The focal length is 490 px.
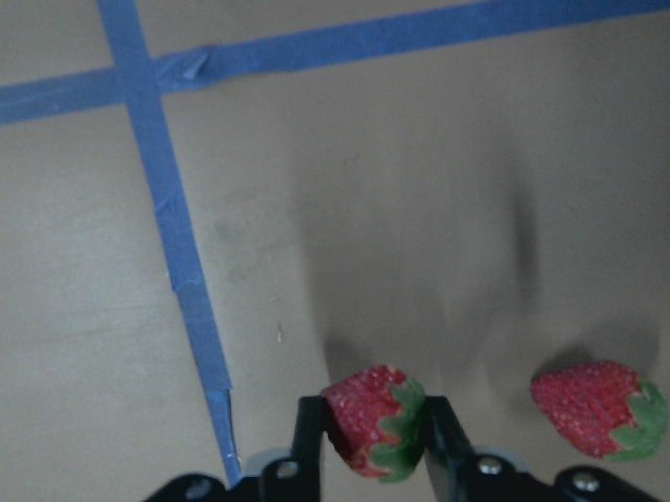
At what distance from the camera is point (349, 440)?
13.8 cm

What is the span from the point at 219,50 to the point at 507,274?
11.3 centimetres

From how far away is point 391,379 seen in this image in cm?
14.7

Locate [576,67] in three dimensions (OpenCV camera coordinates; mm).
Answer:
(71, -55, 143)

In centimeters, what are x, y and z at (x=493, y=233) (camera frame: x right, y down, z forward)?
(5.1, -0.6, 15.7)

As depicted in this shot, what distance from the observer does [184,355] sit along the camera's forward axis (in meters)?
0.164

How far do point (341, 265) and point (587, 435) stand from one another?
0.094 metres

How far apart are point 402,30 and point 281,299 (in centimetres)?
8.9

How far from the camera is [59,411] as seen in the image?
6.59 inches

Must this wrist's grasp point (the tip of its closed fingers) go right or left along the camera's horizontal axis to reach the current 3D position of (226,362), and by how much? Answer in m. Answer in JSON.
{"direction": "left", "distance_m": 0.050}

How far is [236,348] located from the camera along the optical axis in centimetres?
16.4

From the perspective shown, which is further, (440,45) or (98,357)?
(98,357)

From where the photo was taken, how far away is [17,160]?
5.59 inches

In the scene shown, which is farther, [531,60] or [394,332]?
[394,332]

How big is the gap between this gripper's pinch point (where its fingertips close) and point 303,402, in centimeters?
2.6

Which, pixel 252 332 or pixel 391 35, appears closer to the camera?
pixel 391 35

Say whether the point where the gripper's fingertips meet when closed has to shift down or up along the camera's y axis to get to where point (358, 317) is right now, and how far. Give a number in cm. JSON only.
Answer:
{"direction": "up", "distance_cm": 3.6}

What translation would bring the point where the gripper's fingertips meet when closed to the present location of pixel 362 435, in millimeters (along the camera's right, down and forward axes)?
(-5, -6, -24)

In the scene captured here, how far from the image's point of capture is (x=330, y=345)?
16.6cm

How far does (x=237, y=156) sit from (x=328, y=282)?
49mm

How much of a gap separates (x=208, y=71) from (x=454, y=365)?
12.4cm

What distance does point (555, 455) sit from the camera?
0.185m

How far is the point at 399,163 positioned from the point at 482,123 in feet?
0.090

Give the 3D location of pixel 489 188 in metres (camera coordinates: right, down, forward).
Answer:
(0.048, -0.020, 0.153)

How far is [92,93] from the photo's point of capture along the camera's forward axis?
5.43 inches
